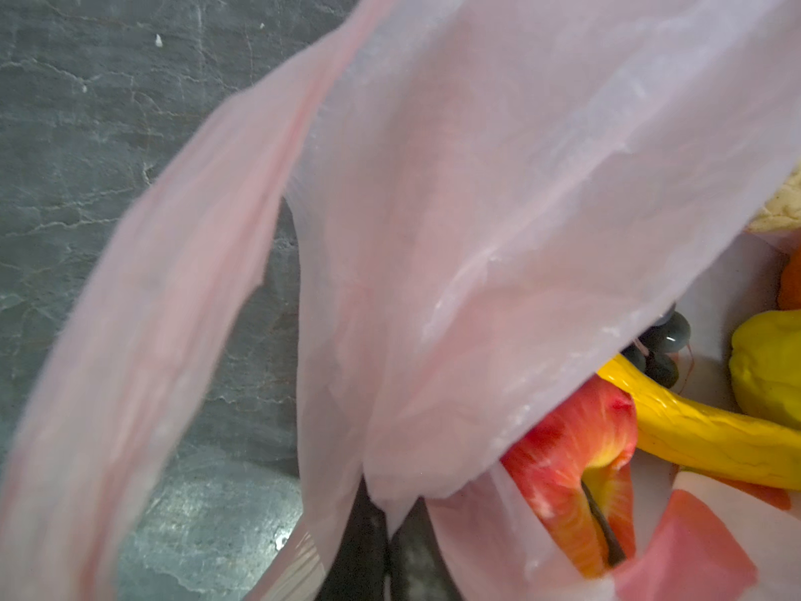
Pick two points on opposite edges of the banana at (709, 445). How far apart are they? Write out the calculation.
Physical size ≈ 2.8 cm
Opposite edges: (700, 469), (724, 410)
Size in the image = √((724 − 700)² + (469 − 410)²) = 64 px
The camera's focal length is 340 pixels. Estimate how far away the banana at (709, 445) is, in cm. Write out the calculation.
Depth = focal length × physical size ÷ size in the image = 340 × 2.8 ÷ 64 = 14.9 cm
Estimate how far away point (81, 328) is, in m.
0.12
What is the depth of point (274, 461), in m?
0.13
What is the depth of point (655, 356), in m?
0.16
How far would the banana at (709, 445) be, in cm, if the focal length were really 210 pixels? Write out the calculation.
Depth = focal length × physical size ÷ size in the image = 210 × 2.8 ÷ 64 = 9.2 cm
